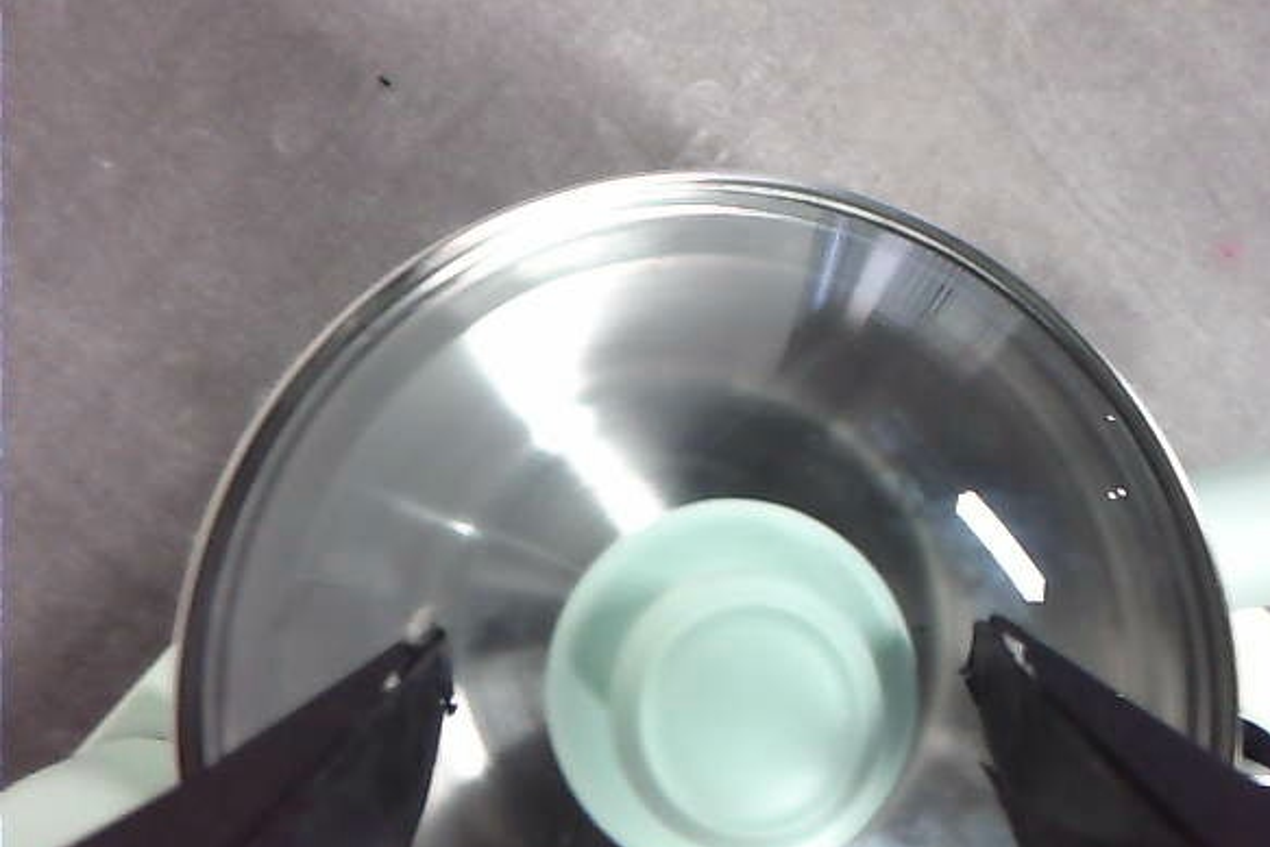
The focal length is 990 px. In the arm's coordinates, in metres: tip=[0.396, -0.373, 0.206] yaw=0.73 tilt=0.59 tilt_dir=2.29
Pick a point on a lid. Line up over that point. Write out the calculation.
Lid: pixel (776, 586)
Spot straight below the gripper: (721, 652)
Offset right in the image ≈ 0.007 m
Offset up in the image ≈ 0.007 m
Image right, in the arm's axes = (cos(yaw), sin(yaw)) = (cos(0.73), sin(0.73)) = (0.745, 0.667)
Image up, in the arm's axes = (-sin(yaw), cos(yaw)) = (-0.667, 0.745)
Move = offset right × image right + offset up × image up = 0.007 × (0.745, 0.667) + 0.007 × (-0.667, 0.745) = (0.001, 0.010) m
New position = tip + move = (0.396, -0.373) + (0.001, 0.010) = (0.397, -0.363) m
Distance to move = √(0.001² + 0.010²) = 0.010 m
Lined up before the move (within 0.02 m)? 0.010 < 0.02, so yes
